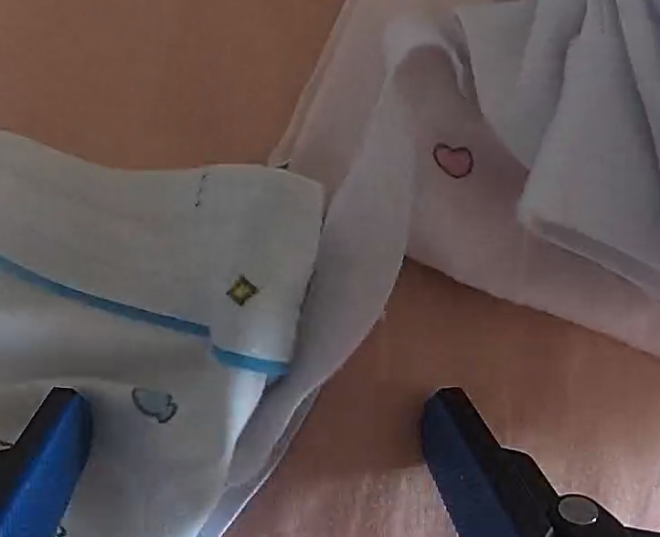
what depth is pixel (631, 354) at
Roughly 13.0 cm.
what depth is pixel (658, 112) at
Roughly 8.1 cm.
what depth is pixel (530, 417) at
Roughly 12.3 cm.
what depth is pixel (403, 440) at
Roughly 12.0 cm.
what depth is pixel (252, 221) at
Roughly 11.2 cm.
